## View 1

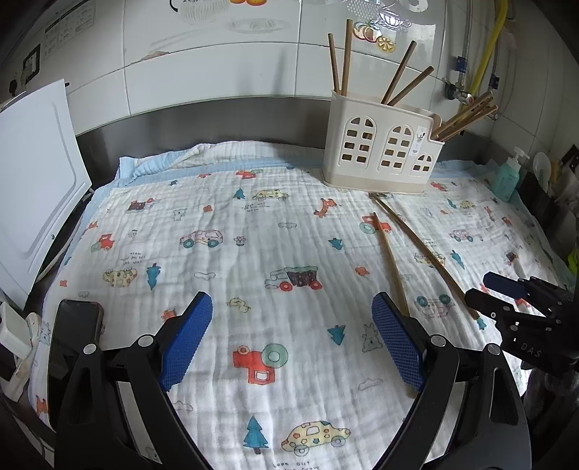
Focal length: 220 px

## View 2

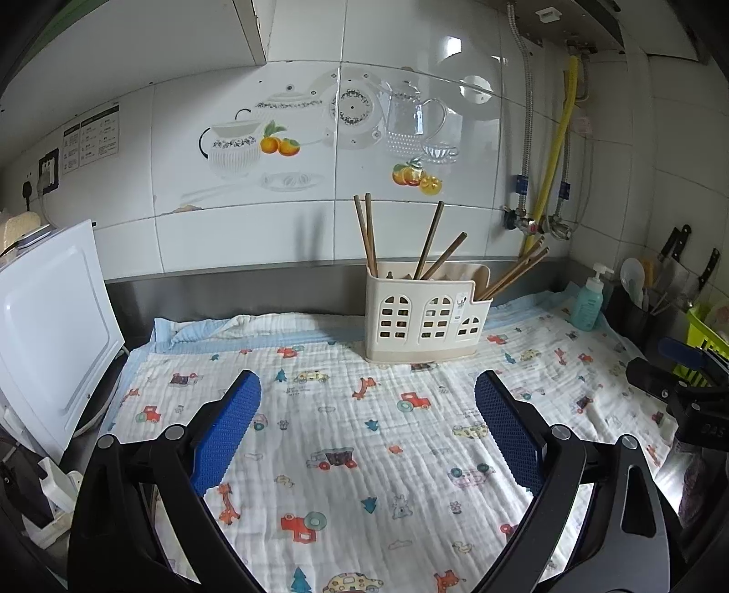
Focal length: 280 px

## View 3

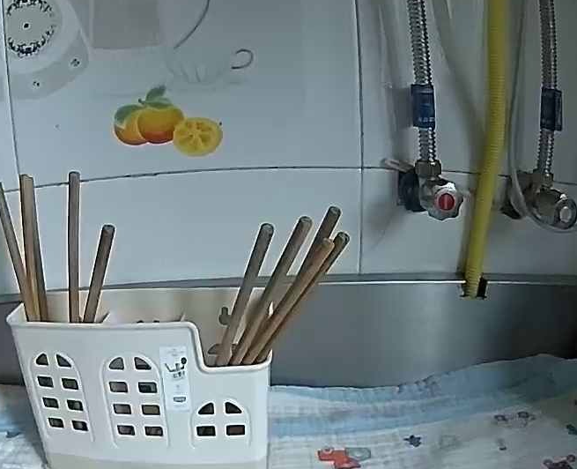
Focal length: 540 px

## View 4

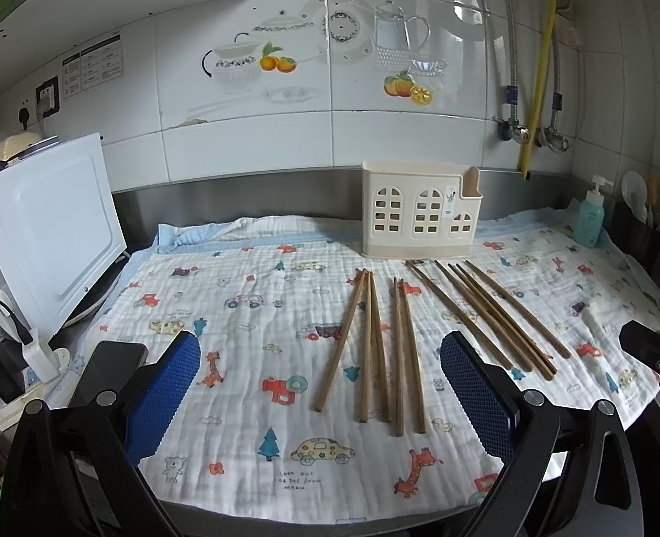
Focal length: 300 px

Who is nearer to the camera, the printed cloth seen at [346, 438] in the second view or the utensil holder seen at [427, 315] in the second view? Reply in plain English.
Should be the printed cloth.
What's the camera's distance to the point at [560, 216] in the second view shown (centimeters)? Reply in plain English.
It's about 53.4 centimeters away.
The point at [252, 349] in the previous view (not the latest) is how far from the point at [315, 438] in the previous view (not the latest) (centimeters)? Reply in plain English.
It comes to 14.8 centimeters.
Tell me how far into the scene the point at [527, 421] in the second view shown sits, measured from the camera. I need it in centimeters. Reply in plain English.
The point at [527, 421] in the second view shown sits about 7.3 centimeters away.
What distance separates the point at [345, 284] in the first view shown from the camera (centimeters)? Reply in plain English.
21.3 centimeters, roughly.
